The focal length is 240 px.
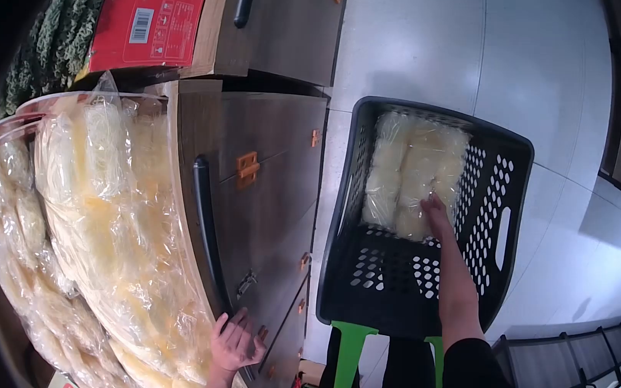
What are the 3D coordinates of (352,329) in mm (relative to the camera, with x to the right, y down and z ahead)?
(76, 267, 407)

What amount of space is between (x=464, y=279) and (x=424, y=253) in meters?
0.264

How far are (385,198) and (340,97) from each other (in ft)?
1.487

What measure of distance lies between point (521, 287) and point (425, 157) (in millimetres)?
991

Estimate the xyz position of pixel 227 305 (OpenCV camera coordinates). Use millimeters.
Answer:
(-151, 190, 361)

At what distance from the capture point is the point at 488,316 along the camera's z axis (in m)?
0.338

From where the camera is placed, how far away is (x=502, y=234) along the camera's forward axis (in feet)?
1.226

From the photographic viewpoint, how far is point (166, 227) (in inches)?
10.50

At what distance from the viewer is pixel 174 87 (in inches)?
7.87

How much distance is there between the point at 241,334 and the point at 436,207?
0.551 m

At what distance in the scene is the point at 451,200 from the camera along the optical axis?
27.04 inches

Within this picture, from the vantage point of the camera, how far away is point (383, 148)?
2.153ft

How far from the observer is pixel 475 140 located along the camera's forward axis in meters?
0.582

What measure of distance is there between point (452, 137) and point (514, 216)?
1.104 feet

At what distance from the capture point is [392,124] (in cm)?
63.3

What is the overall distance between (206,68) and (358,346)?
1.693 feet

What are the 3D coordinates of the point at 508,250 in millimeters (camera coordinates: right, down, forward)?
(396, 108, 341)

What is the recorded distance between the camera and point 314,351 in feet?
5.090

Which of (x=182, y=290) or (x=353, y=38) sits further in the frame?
(x=353, y=38)
